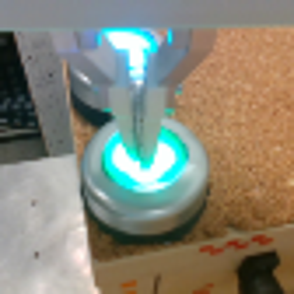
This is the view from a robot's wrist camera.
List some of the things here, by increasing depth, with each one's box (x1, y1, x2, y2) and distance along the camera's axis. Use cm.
1. silver round push light: [80, 119, 210, 234], 17.9 cm
2. white cardboard box: [94, 224, 294, 294], 24.7 cm
3. black plastic knob: [238, 252, 284, 294], 25.4 cm
4. metal plate: [0, 154, 98, 294], 68.4 cm
5. metal plate: [14, 32, 74, 158], 129.2 cm
6. black keyboard: [0, 32, 38, 136], 202.4 cm

